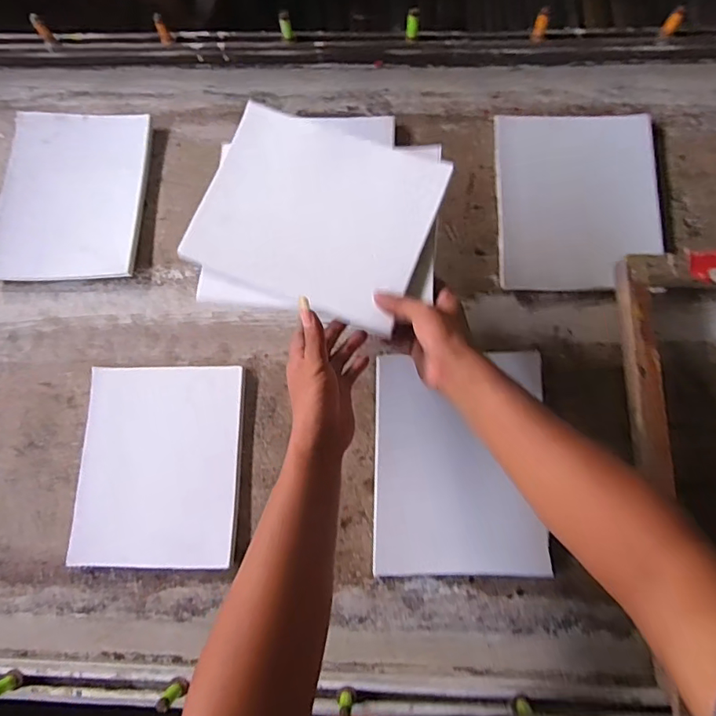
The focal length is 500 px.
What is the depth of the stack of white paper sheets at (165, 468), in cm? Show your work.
Edge pixels: (153, 367), (153, 569)
Physical size ≈ 26.4 cm
Apparent size = 569 - 367 = 202 px
Depth = focal length × physical size / apparent size = 500 × 26.4 / 202 = 65.3 cm
